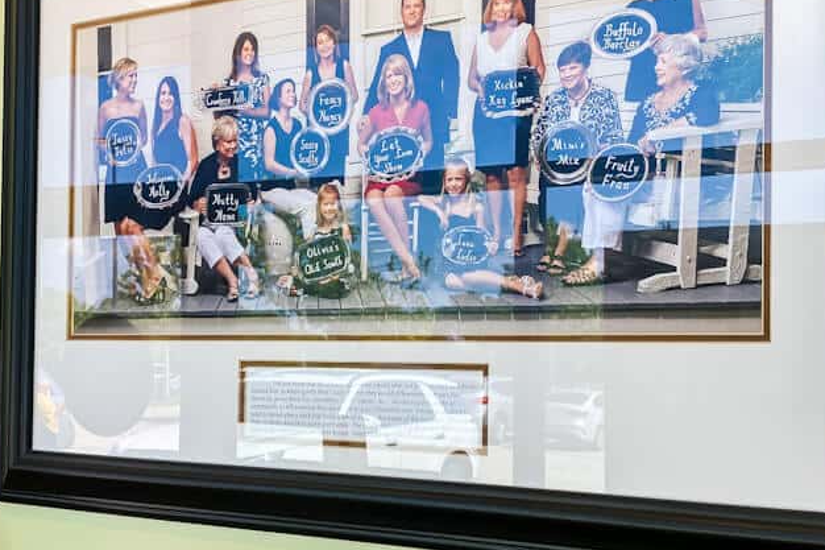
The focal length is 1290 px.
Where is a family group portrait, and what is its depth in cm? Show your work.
Position in the image: (444, 144)
Edges: (71, 191), (763, 100)
Span in pixels = sqrt((763 - 71)^2 + (191 - 100)^2) = 698 px
Actual span ≈ 52.4 cm
Distance = focal length * actual span / span in pixels = 1290 * 52.4 / 698 = 96.8 cm
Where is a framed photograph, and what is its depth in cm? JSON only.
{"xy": [504, 185], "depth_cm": 94.7}
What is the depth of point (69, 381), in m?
1.146
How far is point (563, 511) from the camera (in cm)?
92.2
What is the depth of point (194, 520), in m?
1.071
